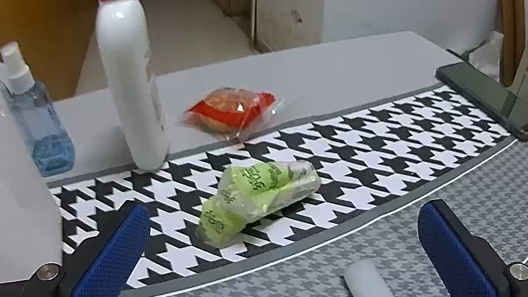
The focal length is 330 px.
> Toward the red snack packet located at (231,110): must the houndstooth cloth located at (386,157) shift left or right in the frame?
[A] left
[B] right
[A] left
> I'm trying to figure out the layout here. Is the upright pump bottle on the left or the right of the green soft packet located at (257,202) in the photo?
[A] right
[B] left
[B] left
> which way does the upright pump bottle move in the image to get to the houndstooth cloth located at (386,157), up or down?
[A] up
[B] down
[B] down
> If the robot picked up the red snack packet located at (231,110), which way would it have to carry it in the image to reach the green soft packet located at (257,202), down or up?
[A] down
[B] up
[A] down
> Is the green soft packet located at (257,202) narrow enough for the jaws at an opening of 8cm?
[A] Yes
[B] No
[A] Yes
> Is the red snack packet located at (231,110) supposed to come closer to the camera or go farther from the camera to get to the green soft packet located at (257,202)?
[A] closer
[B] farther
[A] closer
